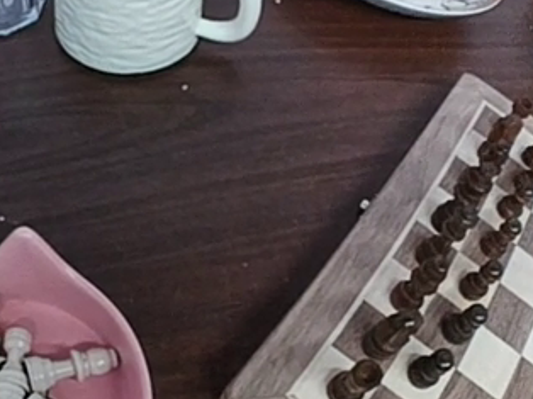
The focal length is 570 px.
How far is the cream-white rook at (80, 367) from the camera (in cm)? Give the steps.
True size: about 4.1 cm
Opposite edges: (27, 375), (118, 363)
Apparent size = sqrt((118 - 27)^2 + (375 - 363)^2) = 92 px
Distance = focal length * true size / apparent size = 570 * 4.1 / 92 = 25.4 cm
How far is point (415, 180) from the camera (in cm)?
31.4
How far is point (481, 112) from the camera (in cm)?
35.0
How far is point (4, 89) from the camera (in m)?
0.354
